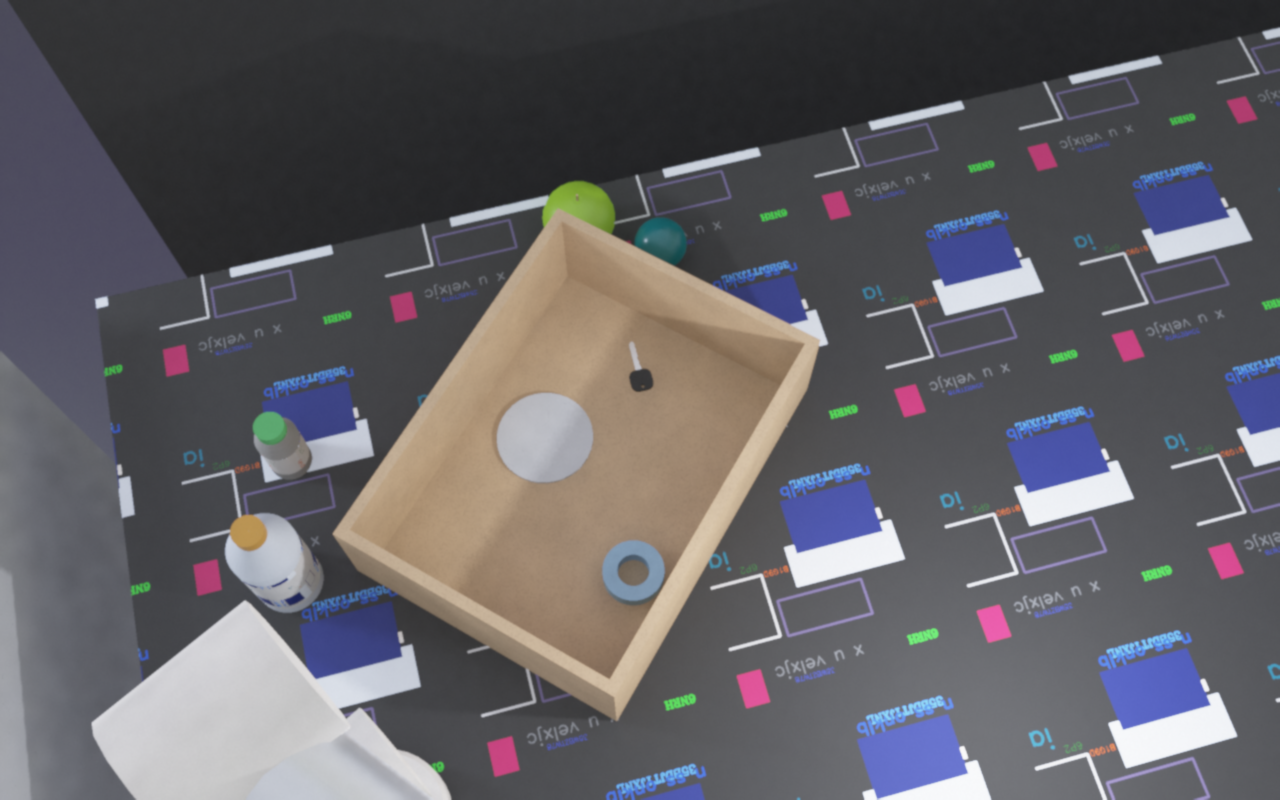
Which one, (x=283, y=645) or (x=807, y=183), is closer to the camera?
(x=283, y=645)

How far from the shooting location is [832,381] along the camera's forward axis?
56.52 inches

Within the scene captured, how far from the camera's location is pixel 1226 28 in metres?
2.173

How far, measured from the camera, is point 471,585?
52.98 inches

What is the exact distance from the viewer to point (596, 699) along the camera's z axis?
124.9cm

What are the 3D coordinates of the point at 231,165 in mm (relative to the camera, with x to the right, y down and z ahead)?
(-549, -315, 1819)

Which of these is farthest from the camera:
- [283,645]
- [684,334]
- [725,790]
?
[684,334]

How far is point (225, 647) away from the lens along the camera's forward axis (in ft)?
2.369

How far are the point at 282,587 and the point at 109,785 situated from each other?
0.473m

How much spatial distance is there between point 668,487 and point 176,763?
2.449 feet

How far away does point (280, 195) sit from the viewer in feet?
6.264

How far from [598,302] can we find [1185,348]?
63.2 cm

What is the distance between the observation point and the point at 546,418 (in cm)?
141.2

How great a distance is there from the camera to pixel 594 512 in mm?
1375

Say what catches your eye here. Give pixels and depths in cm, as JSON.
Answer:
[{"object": "coaster", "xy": [545, 438], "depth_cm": 140.3}, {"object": "bottle", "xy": [281, 445], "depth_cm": 132.7}]

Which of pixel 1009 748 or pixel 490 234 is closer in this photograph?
pixel 1009 748

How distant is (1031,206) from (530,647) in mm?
762

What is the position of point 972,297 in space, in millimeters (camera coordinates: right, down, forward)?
(362, -112, 1475)
